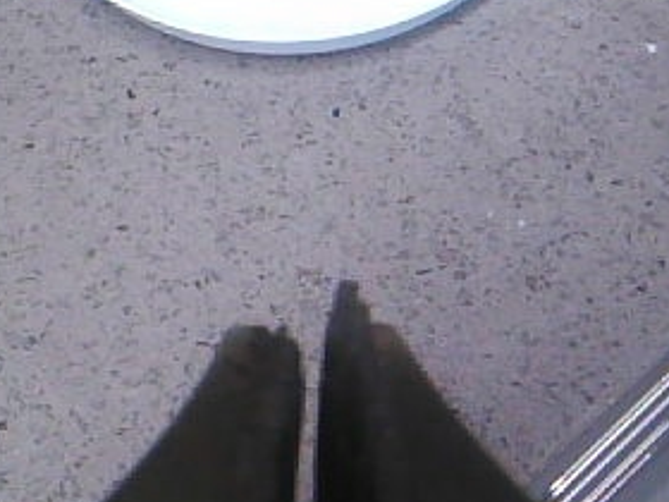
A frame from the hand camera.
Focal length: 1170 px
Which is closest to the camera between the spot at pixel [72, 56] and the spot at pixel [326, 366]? the spot at pixel [326, 366]
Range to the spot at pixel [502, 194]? 32.5 centimetres
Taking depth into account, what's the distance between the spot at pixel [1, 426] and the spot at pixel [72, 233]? 5.5 centimetres
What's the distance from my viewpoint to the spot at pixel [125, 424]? 30.2 centimetres
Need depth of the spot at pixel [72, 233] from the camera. 32.4 centimetres
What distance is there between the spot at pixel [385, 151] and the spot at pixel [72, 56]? 10.0 centimetres
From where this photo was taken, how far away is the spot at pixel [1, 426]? 30.3 centimetres
